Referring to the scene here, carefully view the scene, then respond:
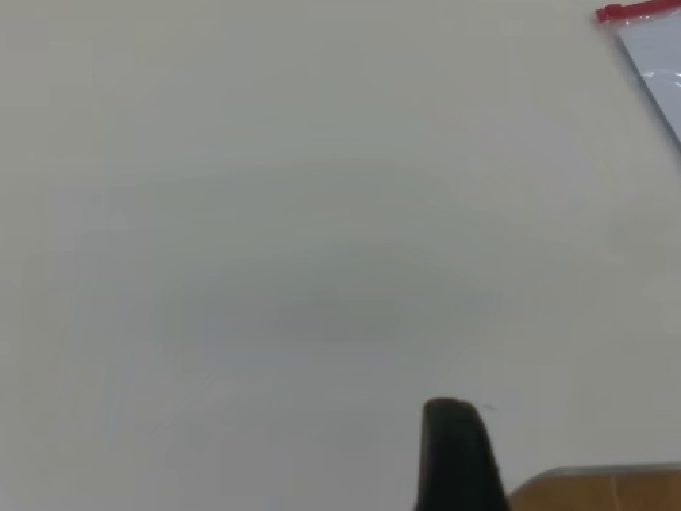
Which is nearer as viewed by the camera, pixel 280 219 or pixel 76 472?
pixel 76 472

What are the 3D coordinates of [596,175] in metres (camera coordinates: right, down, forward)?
(0.166, -0.052, 0.547)

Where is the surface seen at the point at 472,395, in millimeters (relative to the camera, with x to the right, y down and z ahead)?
(76, 81, 478)

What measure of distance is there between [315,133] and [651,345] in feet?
0.819

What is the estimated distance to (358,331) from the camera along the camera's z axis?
1.622ft

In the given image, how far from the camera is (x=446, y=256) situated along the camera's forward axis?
1.701ft

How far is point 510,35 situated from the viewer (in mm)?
598

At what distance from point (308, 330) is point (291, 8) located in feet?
0.828

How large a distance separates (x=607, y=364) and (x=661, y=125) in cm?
17.8

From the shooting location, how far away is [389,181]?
542 mm

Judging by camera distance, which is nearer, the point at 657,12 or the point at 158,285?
the point at 158,285

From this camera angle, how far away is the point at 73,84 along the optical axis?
0.573m

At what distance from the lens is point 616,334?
497mm

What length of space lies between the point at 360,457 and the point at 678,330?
0.672 ft

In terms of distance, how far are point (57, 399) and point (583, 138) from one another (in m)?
0.371

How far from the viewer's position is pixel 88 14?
601 mm

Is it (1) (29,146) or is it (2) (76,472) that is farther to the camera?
(1) (29,146)

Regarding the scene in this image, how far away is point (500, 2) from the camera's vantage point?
24.07 inches

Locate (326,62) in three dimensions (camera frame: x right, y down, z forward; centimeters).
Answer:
(-1.0, -13.6, 58.5)

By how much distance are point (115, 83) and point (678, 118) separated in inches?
15.02

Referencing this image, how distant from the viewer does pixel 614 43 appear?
594 millimetres
